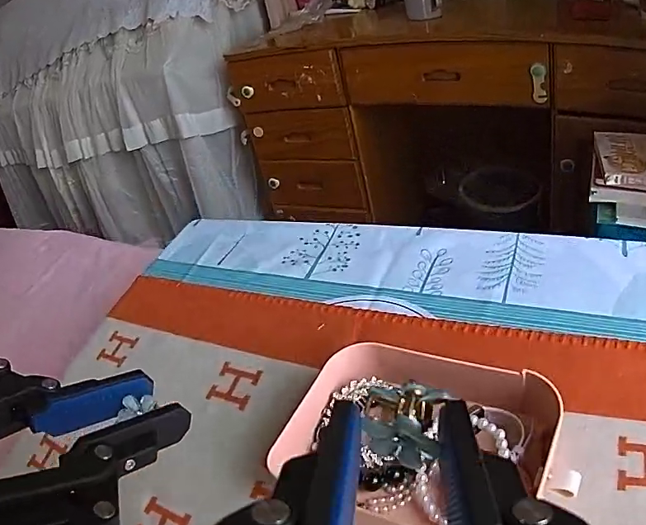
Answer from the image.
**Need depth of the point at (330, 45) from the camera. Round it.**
113 centimetres.

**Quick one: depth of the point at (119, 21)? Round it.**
137 centimetres.

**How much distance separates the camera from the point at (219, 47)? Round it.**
137 centimetres.

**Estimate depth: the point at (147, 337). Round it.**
53 centimetres.

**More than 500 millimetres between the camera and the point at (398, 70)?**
Yes.

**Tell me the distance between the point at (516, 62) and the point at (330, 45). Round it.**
44 centimetres.

